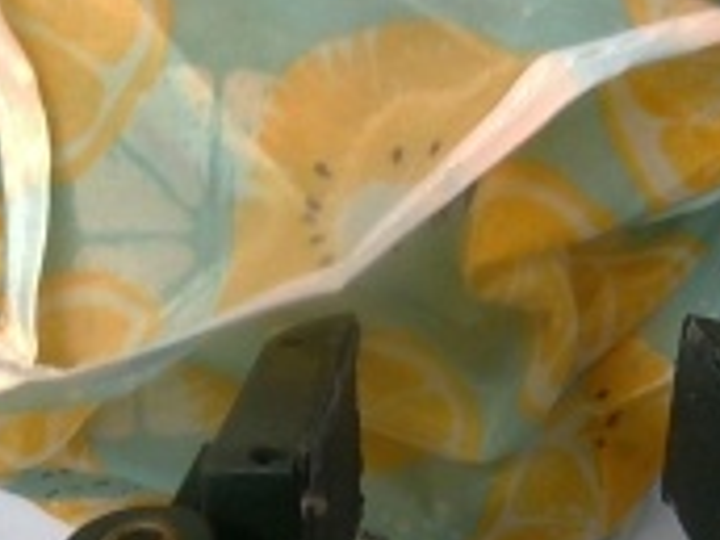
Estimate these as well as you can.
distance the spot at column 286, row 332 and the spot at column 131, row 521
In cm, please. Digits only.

2.8

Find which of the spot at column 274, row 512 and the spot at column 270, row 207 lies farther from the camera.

spot at column 270, row 207

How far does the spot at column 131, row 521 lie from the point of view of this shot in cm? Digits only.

7.0

